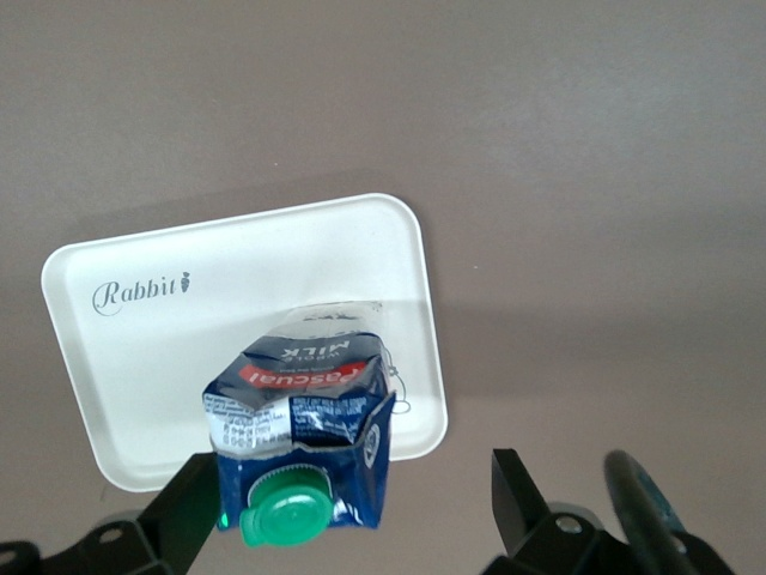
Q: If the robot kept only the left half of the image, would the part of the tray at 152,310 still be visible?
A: Yes
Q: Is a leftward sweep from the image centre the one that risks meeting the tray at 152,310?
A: Yes
